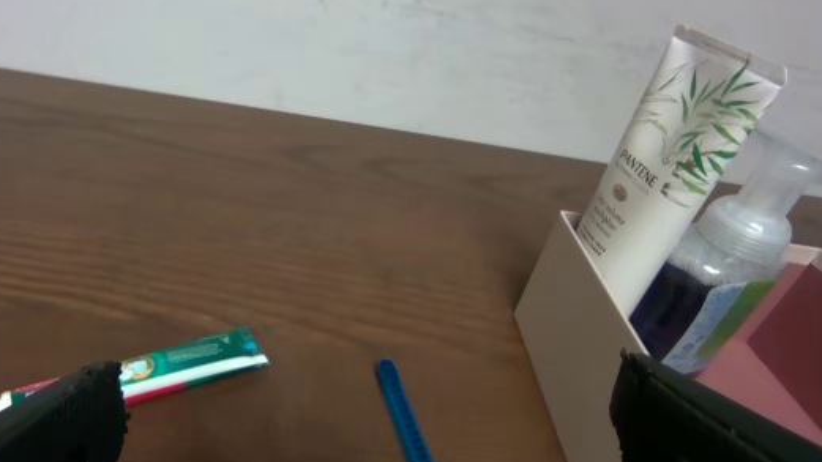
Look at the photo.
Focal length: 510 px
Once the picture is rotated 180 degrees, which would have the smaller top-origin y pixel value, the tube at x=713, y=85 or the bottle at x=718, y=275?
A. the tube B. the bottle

B.

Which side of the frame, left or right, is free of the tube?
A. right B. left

B.

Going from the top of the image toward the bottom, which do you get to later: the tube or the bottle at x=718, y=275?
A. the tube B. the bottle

B.

